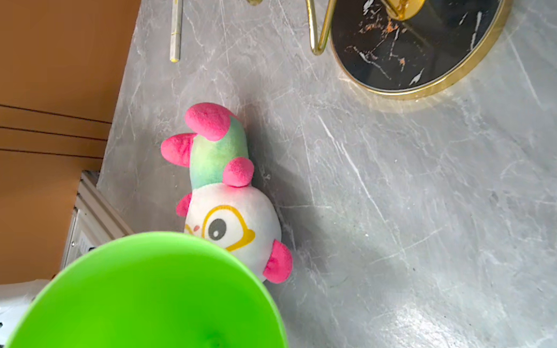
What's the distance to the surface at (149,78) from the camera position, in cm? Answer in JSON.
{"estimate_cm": 60.0}

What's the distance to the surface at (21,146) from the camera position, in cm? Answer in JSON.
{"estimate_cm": 65.7}

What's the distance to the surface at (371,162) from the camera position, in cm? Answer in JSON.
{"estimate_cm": 33.7}

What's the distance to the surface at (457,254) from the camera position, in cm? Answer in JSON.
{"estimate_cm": 28.5}

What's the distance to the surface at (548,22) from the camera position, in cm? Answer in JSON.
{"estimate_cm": 25.2}

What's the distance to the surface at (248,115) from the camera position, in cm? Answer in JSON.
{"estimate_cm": 44.8}

